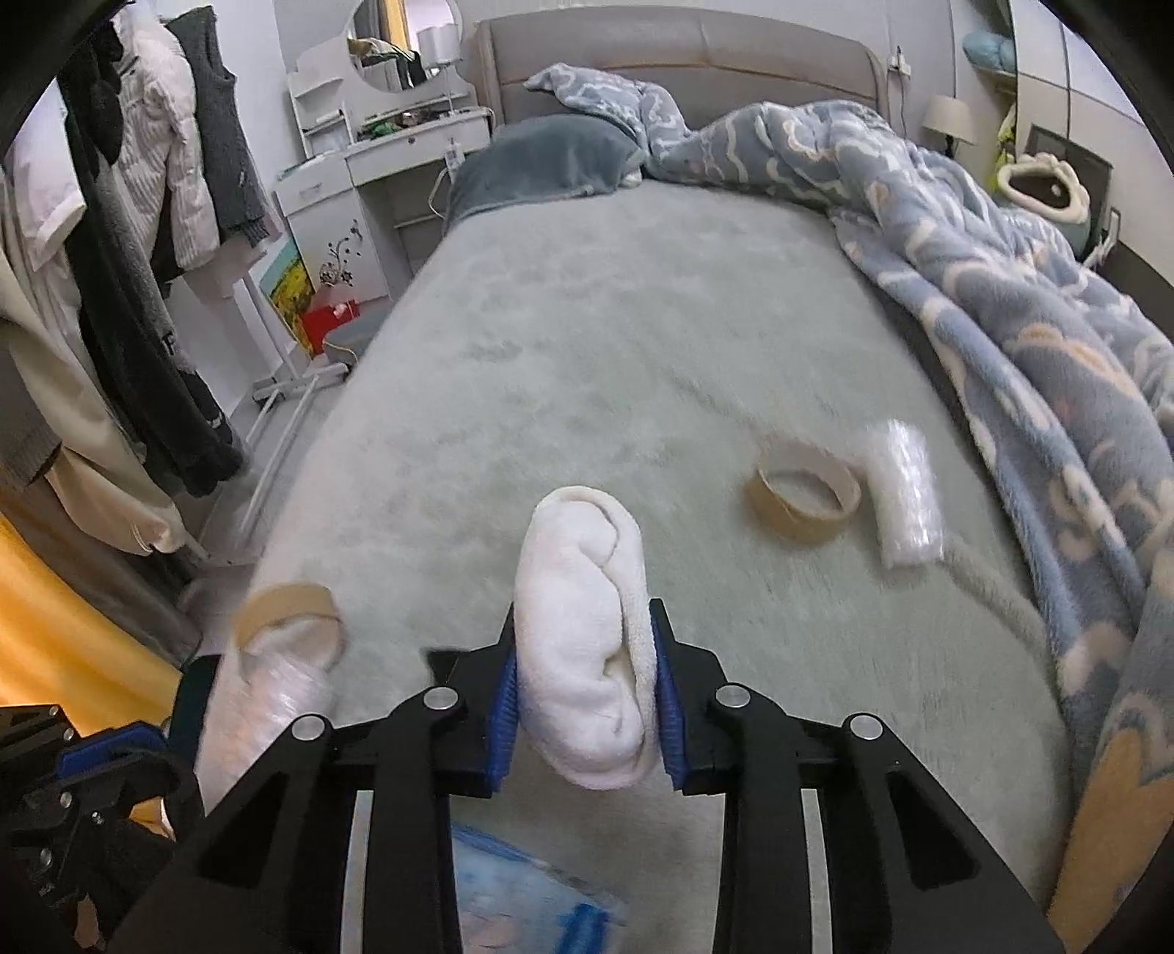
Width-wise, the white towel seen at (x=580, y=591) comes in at 29 millimeters.
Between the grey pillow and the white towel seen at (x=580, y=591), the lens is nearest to the white towel.
